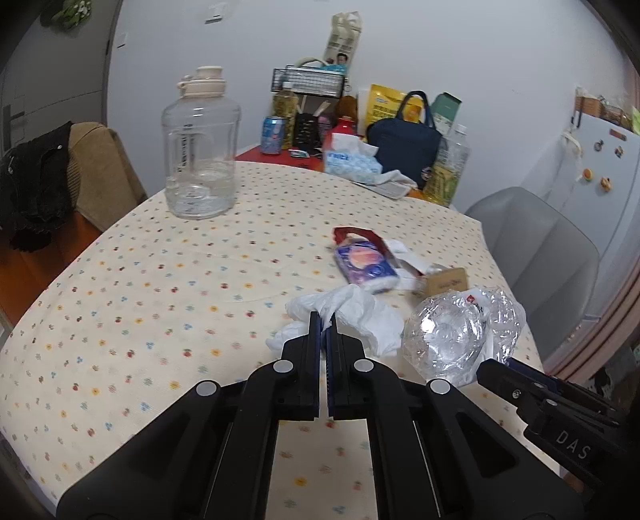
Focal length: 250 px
* **depth to the tissue box near (350,160):** 56.0 cm
* **depth to the bottle near (460,332):** 14.9 cm
* **depth to the dotted tablecloth near (160,304):** 20.8 cm
* **depth to the crumpled white tissue near (360,316):** 12.5 cm
